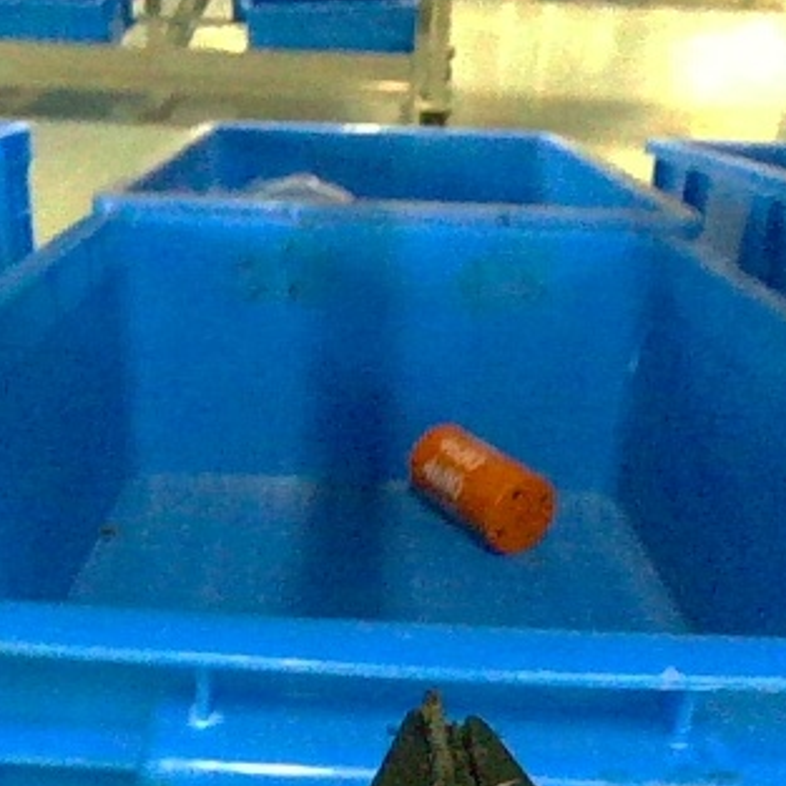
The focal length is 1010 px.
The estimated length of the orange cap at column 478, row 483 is 3 inches.
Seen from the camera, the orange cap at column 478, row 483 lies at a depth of 21 inches.
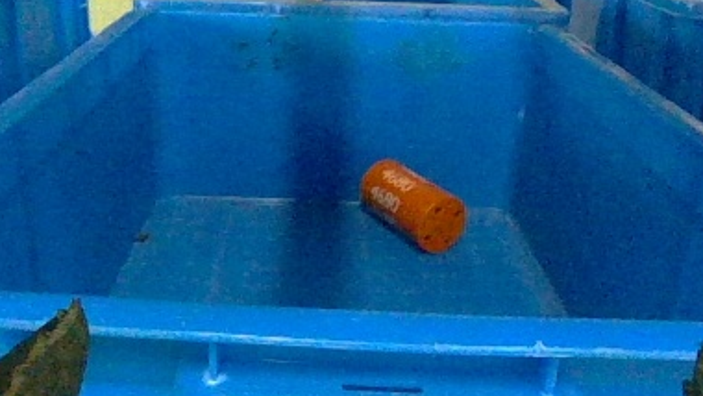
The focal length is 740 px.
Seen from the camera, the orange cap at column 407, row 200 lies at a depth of 21 inches.
